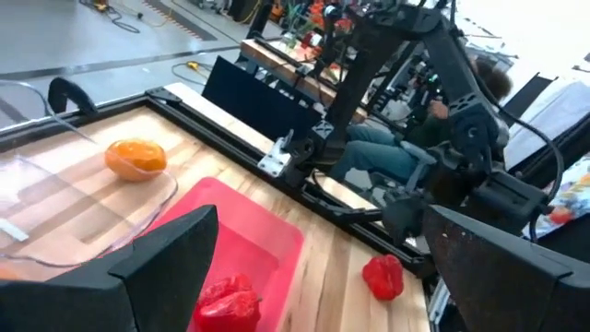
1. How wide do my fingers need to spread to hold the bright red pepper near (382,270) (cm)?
7.1 centimetres
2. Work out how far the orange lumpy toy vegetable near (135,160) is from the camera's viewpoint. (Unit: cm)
45.4 centimetres
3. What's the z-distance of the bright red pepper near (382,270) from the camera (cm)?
54.5 centimetres
